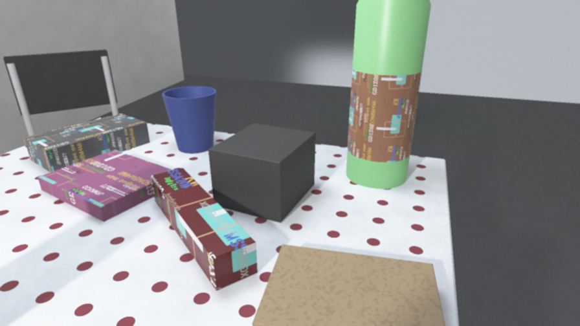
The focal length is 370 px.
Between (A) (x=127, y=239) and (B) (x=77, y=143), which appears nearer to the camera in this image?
(A) (x=127, y=239)

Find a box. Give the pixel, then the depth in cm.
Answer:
(205, 228), 36.1 cm

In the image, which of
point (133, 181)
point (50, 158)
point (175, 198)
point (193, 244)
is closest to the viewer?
point (193, 244)

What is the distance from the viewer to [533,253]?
1.722 m

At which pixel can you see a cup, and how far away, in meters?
(191, 117), 0.592 meters

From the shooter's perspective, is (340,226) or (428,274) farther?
(340,226)

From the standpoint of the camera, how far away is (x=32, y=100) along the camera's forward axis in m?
1.737

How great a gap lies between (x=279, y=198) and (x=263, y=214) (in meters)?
0.034

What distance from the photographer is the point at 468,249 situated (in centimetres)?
175.0

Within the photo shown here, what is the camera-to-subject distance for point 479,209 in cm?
207.5

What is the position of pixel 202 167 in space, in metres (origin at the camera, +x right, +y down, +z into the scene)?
(-0.135, 0.007, 0.578)

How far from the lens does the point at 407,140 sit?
49.4 cm

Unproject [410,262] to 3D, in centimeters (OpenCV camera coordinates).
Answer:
(10.8, 8.9, 33.2)

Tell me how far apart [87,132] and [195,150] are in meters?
0.177

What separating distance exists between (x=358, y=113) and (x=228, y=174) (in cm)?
18.6

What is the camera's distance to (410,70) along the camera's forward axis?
0.449 meters

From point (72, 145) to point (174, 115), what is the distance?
0.158 metres

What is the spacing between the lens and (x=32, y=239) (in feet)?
1.341

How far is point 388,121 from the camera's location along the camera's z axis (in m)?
0.471
